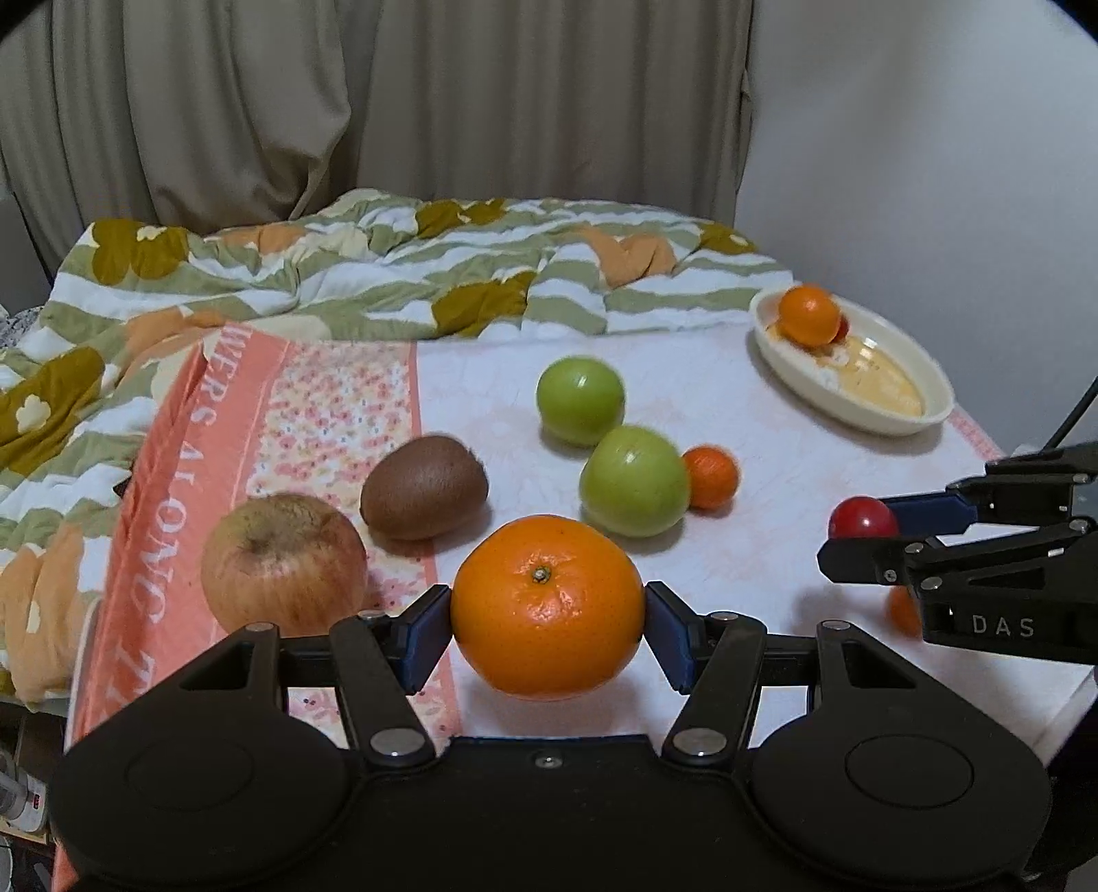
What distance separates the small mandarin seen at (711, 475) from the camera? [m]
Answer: 0.263 metres
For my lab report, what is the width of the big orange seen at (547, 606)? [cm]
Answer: 5.4 centimetres
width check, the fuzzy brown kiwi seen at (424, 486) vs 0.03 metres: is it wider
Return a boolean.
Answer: true
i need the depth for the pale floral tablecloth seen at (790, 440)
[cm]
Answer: 32.9 centimetres
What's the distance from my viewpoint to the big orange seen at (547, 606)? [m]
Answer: 0.128 metres
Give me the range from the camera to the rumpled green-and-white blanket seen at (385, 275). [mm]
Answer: 800 millimetres
